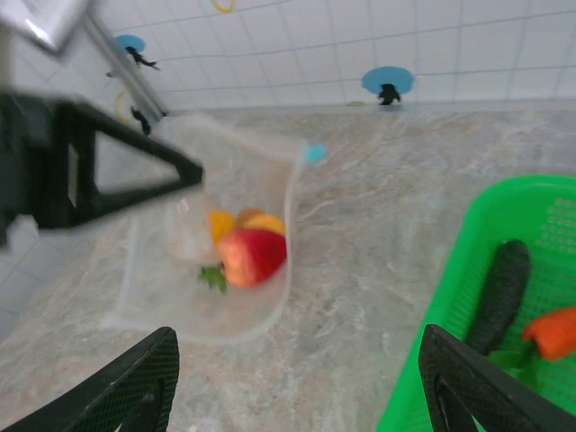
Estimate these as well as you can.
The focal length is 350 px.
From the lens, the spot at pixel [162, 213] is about 64 centimeters away.
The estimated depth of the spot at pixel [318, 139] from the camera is 62 centimeters.
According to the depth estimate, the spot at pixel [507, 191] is 35 centimeters from the camera.
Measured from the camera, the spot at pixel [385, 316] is 41 centimeters away.
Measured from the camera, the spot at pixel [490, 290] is 35 centimeters away.
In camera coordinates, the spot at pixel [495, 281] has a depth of 35 centimeters.
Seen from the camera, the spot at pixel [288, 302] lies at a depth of 46 centimeters.
